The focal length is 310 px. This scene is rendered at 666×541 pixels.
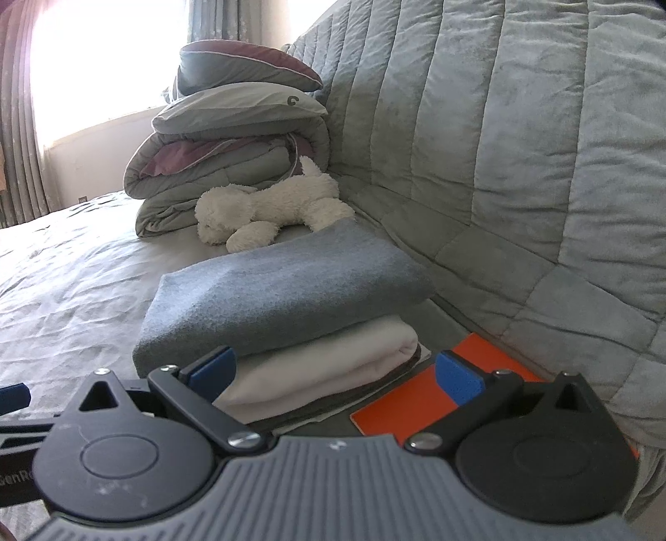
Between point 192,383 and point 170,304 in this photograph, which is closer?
point 192,383

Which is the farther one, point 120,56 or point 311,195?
point 120,56

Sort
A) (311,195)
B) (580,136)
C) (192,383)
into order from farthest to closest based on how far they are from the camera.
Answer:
(311,195) > (580,136) > (192,383)

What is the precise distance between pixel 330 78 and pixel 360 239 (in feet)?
2.356

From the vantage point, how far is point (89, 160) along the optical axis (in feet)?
5.935

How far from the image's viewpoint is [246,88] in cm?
58.4

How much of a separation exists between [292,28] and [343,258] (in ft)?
5.626

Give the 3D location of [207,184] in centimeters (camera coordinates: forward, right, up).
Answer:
(68.2, -30.9, 22.1)

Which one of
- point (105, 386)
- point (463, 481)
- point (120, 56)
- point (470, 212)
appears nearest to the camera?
point (463, 481)

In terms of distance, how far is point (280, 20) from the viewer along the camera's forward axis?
1465mm

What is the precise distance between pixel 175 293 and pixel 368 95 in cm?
57.5

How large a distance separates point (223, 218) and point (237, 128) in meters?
0.273

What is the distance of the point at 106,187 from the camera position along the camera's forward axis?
196.7cm

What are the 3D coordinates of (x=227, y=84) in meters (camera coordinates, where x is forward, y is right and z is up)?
(0.641, -0.274, 0.486)

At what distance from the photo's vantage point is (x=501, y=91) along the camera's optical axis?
304 mm

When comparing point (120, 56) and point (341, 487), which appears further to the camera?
point (120, 56)

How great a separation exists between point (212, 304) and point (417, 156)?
1.314ft

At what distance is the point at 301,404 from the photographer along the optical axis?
22.4 centimetres

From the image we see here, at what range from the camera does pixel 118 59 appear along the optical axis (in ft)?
5.281

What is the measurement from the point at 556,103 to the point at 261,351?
0.391 m

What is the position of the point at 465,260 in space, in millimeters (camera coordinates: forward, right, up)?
(352, 157, 19)

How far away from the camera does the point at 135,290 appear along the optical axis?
1.465 feet

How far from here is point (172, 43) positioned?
173.2 centimetres
